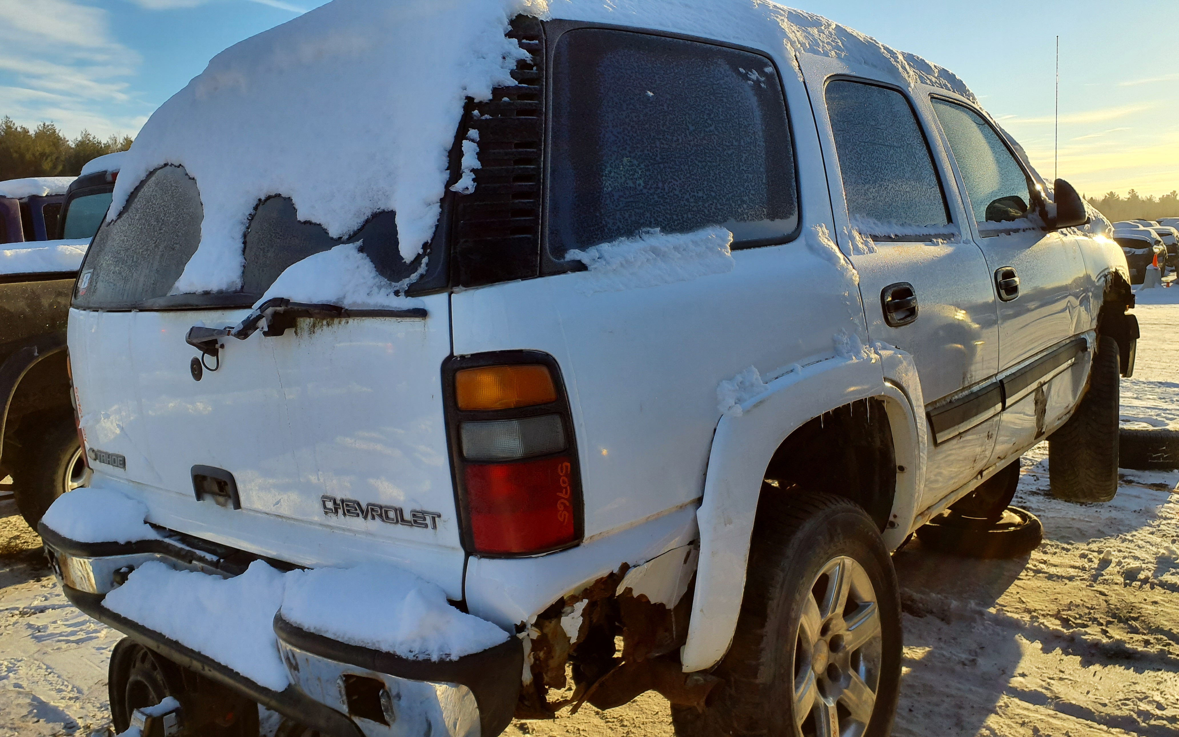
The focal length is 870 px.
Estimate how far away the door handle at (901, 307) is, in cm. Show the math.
Edges: (898, 282), (898, 326)
Physical span ≈ 11.4 cm
Span in the image = 326 − 282 = 44 px
Distance from the camera = focal length × physical span / span in the image = 870 × 11.4 / 44 = 225.4 cm
